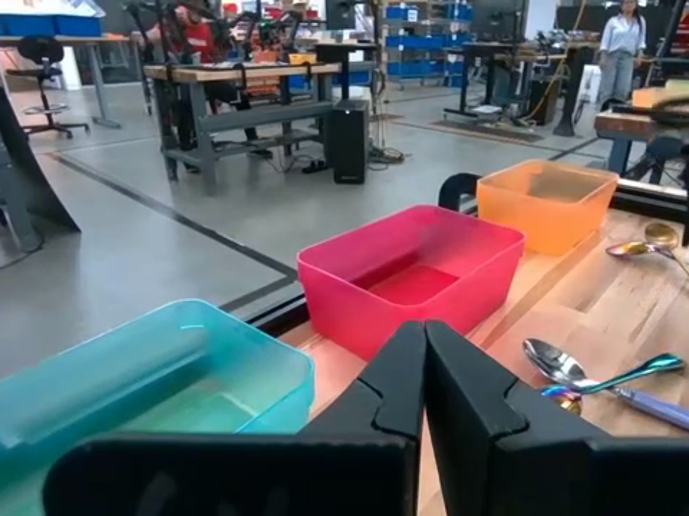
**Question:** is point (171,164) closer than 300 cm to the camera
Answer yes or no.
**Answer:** no

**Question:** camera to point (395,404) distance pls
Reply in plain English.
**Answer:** Seen from the camera, point (395,404) lies at a depth of 6.5 cm.

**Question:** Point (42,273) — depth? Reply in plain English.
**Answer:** Relative to the camera, point (42,273) sits at a depth of 250.2 cm.

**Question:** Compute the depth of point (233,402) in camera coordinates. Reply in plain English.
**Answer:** The picture puts point (233,402) at a depth of 31.2 cm.

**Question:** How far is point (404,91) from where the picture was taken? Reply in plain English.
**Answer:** Point (404,91) has a depth from the camera of 656.6 cm.

